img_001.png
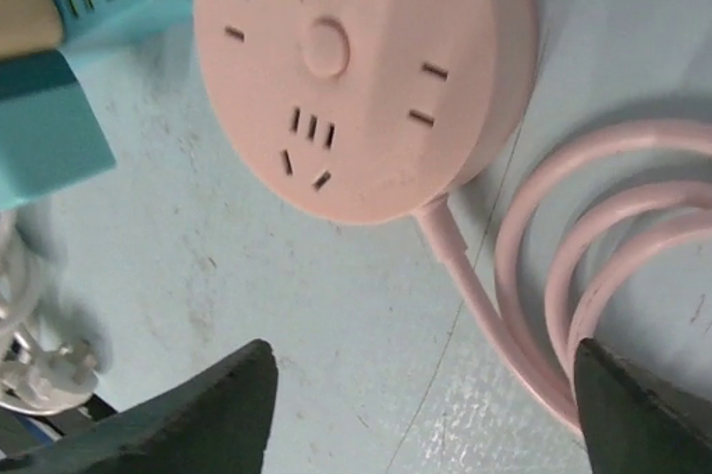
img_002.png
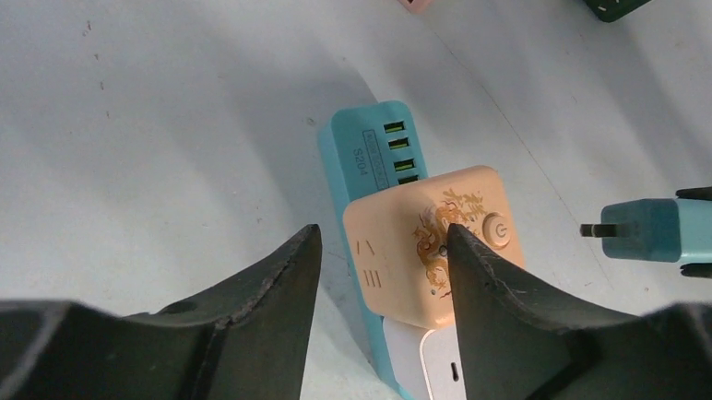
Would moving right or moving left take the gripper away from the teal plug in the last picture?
left
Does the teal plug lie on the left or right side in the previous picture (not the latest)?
left
